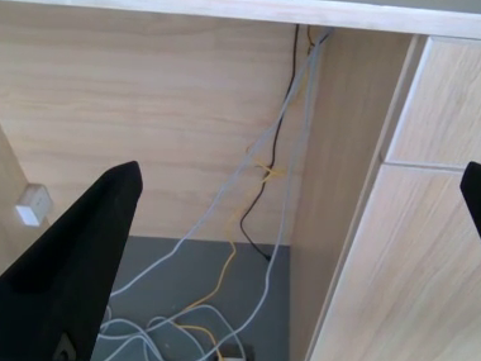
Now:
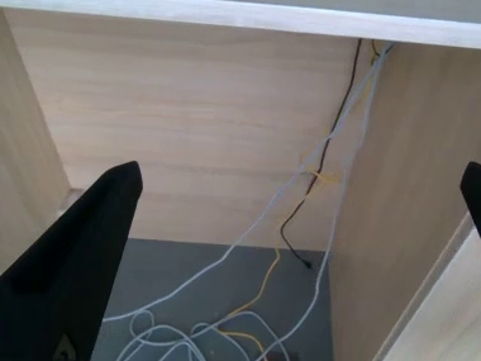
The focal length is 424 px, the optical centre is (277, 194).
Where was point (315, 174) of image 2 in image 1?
[266, 168]
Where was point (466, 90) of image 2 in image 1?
[367, 75]
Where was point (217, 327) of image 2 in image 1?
[173, 320]
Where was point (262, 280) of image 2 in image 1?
[222, 274]
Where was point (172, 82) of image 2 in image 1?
[117, 75]
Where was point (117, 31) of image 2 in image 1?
[55, 23]
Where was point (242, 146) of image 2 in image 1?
[193, 139]
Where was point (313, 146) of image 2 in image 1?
[263, 138]
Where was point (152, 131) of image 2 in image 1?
[102, 124]
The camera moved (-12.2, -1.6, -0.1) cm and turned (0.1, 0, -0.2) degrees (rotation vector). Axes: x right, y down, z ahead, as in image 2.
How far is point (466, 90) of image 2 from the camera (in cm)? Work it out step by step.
Same point in image 1: (367, 75)
Lens distortion: small
With the camera's turn undone = (367, 75) rotated by (-0.1, 0, 0.2) degrees = (367, 76)
Disparity in x = 367 - 466 = -99 px
Pixels from centre = 367 - 277 = 90 px
Depth = (focal length * move right - pixels from centre * move ahead) / disparity = (424 * (-12.2) - 90 * (-0.1)) / (-99) = (-5172.8 - (-9)) / (-99) = -5163.8 / (-99) = 52.2 cm
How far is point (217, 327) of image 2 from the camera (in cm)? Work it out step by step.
Same point in image 1: (173, 320)
Lens distortion: small
With the camera's turn undone = (173, 320) rotated by (-0.1, 0, 0.2) degrees = (173, 320)
Disparity in x = 173 - 217 = -44 px
Pixels from centre = 173 - 277 = -104 px
Depth = (focal length * move right - pixels from centre * move ahead) / disparity = (424 * (-12.2) - (-104) * (-0.1)) / (-44) = (-5172.8 - 10.4) / (-44) = -5183.2 / (-44) = 117.8 cm
